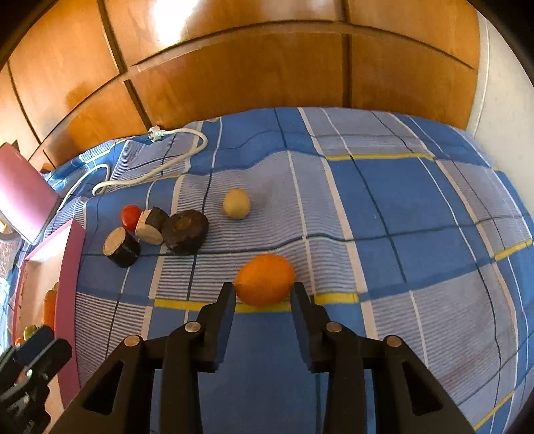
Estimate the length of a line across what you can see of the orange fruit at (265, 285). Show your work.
Physical size ~ 3.0 cm
Edge pixels: (260, 255), (269, 305)
Size in the image = sqrt((269 - 260)**2 + (305 - 255)**2) = 51 px
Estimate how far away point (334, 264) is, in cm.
13.9
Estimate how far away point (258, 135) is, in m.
0.24
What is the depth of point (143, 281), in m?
0.16
